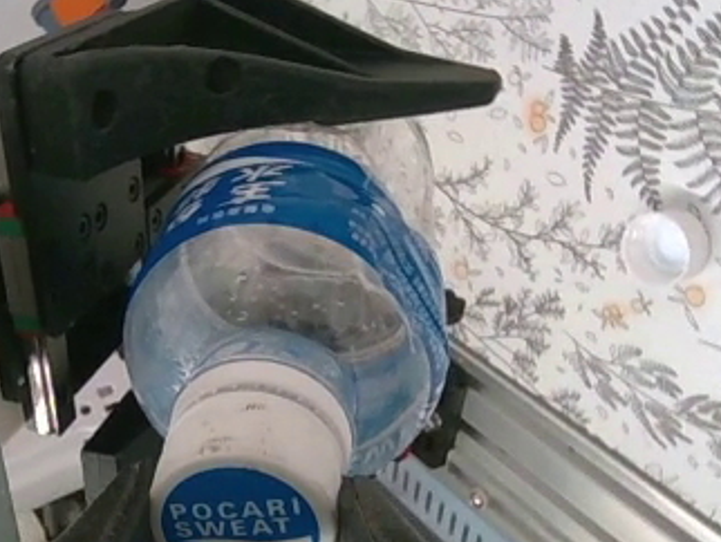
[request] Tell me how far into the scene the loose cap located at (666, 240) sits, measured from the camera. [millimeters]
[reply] 379 mm
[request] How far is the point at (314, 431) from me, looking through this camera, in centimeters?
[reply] 13.3 cm
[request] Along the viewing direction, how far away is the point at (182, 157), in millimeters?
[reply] 230 mm
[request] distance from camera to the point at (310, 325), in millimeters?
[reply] 158 mm
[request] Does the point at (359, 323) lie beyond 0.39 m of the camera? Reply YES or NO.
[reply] NO
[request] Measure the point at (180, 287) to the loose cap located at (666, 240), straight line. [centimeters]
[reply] 27.0 cm
